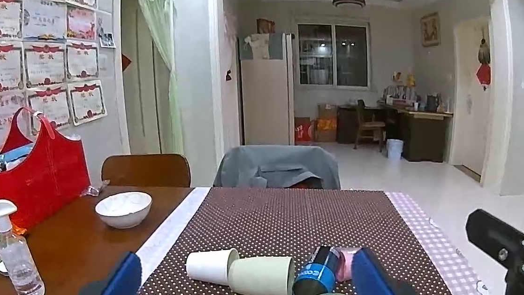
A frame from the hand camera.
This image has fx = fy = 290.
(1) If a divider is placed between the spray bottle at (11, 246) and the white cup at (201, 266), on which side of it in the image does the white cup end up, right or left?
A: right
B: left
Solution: A
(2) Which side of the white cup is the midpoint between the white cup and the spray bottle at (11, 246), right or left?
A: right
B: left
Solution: B
